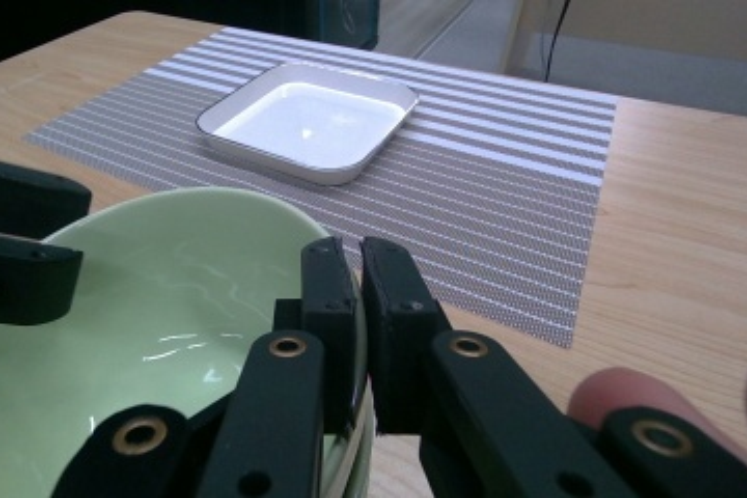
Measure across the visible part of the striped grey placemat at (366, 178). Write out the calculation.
Actual size ≈ 45.0 cm
Endpoints: (54, 120), (592, 221)
Size in pixels = √((592 − 54)² + (221 − 120)²) = 547 px
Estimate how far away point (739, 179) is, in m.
0.319
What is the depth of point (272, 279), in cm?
14.2
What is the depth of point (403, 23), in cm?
238.9
